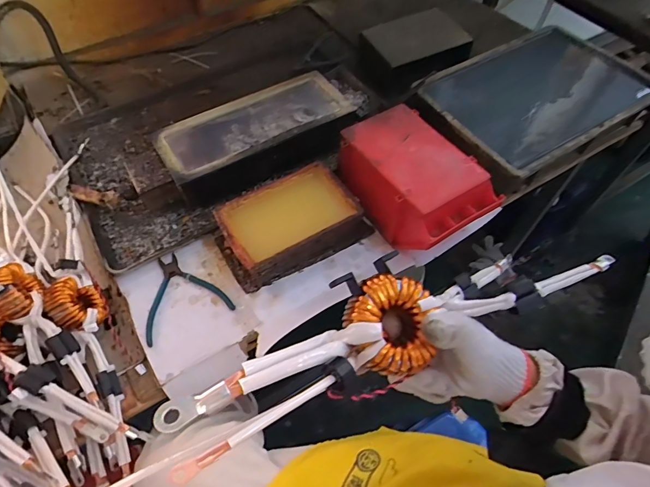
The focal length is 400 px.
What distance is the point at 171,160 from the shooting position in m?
0.647

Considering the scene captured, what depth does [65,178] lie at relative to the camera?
0.682 metres

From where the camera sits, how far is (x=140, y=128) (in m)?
0.821

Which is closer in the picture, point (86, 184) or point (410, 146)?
point (410, 146)

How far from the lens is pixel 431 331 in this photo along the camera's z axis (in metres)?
0.295

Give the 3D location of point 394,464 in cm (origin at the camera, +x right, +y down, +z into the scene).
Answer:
(8.3, 26.3, 47.7)

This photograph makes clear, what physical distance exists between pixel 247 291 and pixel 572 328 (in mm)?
1434

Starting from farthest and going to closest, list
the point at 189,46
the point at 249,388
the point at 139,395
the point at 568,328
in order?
1. the point at 568,328
2. the point at 189,46
3. the point at 139,395
4. the point at 249,388

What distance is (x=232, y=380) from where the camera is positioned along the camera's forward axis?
0.925 feet

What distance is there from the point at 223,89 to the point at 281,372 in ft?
2.483

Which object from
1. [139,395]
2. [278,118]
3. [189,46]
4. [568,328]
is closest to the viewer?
[139,395]

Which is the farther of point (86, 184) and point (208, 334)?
point (86, 184)

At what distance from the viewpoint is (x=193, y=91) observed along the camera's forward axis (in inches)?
34.64

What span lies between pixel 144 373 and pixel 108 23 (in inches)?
33.00

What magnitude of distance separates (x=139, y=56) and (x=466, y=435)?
1.076 meters

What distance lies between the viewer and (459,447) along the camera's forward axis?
49.3cm

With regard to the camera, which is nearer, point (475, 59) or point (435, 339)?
point (435, 339)

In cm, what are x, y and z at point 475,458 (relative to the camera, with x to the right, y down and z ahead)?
(17.4, 24.7, 46.1)

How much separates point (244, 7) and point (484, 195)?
0.854 meters

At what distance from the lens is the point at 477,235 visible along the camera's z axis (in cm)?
146.8

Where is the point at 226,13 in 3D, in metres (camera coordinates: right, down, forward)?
(-0.261, -0.610, 1.062)

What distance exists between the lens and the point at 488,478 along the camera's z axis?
0.427m

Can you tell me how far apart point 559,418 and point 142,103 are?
904 mm
